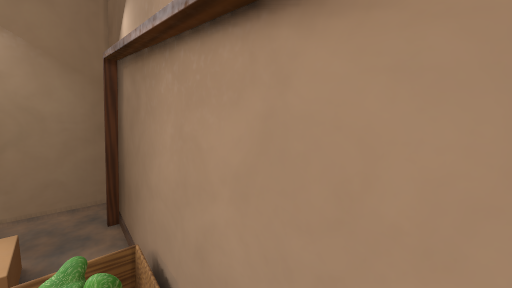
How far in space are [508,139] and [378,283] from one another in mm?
307

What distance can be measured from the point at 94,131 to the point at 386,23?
9.305 ft

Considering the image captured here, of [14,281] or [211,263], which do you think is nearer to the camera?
[211,263]

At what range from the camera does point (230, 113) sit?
680 millimetres

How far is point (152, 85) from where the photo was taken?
123.6 centimetres

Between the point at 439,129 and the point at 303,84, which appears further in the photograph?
the point at 303,84

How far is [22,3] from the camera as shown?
69.43 inches

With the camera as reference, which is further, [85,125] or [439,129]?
[85,125]

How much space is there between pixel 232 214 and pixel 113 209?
1.992m

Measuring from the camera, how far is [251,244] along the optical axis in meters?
0.632

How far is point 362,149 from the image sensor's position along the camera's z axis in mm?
385

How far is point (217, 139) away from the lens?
744 millimetres

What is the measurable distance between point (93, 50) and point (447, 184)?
2.933 m

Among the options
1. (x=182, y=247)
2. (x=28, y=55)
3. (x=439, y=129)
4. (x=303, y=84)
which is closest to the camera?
(x=439, y=129)

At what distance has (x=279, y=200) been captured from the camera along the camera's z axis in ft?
1.775

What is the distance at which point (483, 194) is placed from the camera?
0.906ft

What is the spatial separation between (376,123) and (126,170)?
2.081 m

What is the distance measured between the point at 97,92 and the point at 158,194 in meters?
1.765

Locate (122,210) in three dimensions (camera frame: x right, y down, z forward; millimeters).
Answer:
(-1382, 688, 2078)

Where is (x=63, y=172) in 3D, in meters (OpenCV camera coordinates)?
(-2.089, 0.309, 2.178)

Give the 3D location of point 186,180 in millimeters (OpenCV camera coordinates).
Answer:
(-329, 173, 950)

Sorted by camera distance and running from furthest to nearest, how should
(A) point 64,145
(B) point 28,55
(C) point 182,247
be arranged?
(A) point 64,145, (B) point 28,55, (C) point 182,247

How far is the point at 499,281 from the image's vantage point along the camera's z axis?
269 mm
